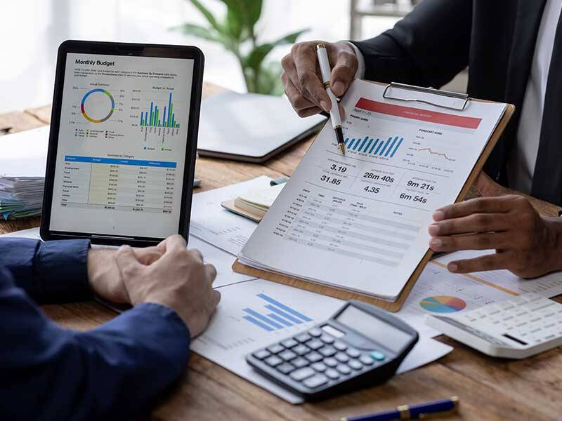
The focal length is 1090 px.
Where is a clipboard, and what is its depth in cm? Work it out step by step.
Location: (409, 284)
Endpoints: (321, 292), (479, 101)
Apparent size = √((479 − 321)² + (292 − 101)²) = 248 px
True size ≈ 30.2 cm
Depth = focal length × true size / apparent size = 1090 × 30.2 / 248 = 132.7 cm
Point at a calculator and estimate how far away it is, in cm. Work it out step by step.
Location: (338, 352)
Endpoints: (257, 370), (416, 332)
Apparent size = √((416 − 257)² + (370 − 332)²) = 163 px
True size ≈ 16.9 cm
Depth = focal length × true size / apparent size = 1090 × 16.9 / 163 = 113.0 cm
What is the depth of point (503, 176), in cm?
180.2
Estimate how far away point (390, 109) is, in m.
1.428
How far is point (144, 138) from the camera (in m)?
1.406
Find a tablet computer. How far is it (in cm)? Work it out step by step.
Location: (122, 142)
Endpoints: (104, 243), (139, 45)
Apparent size = √((139 − 104)² + (243 − 45)²) = 201 px
True size ≈ 25.9 cm
Depth = focal length × true size / apparent size = 1090 × 25.9 / 201 = 140.5 cm
